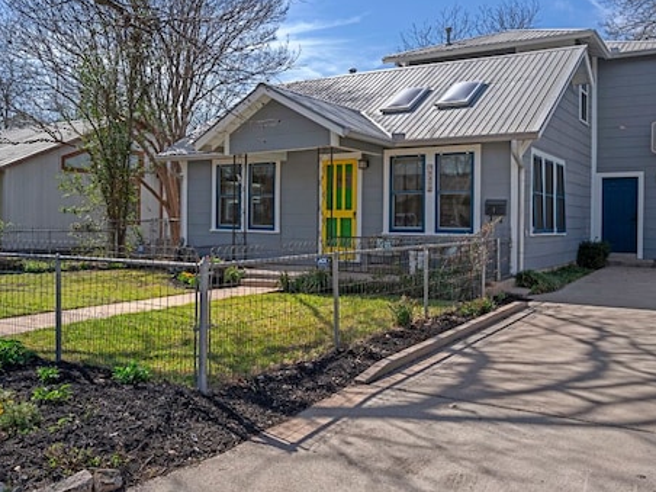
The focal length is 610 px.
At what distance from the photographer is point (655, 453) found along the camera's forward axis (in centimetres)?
389

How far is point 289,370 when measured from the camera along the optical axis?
5427 millimetres

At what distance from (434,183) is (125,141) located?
885 cm

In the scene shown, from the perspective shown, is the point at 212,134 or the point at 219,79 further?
the point at 219,79

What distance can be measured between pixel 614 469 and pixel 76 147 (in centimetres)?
1929

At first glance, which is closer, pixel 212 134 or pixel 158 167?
pixel 212 134

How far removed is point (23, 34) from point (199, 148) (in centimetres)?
641

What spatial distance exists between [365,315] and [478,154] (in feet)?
16.6

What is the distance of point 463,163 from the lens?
11.7 m

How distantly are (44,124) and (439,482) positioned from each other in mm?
17502

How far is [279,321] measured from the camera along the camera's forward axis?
24.9 feet

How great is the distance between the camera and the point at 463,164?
1172 cm

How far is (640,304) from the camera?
32.7ft

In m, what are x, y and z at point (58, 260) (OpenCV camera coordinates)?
(-2.41, 0.13, 5.40)

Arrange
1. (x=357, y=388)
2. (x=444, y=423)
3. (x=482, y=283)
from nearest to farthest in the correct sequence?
(x=444, y=423) → (x=357, y=388) → (x=482, y=283)

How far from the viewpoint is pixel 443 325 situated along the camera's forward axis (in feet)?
24.8

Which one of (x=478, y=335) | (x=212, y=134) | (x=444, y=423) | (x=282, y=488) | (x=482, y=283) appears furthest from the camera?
(x=212, y=134)

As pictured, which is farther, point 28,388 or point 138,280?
point 138,280

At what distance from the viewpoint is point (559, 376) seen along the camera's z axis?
5.69 meters

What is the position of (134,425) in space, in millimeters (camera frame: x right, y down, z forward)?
(-1265, 1172, 3991)

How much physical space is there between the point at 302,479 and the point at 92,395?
76.9 inches

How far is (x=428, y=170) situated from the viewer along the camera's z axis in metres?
12.1

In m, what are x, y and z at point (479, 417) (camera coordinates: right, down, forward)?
(1.11, 1.26, 4.56)
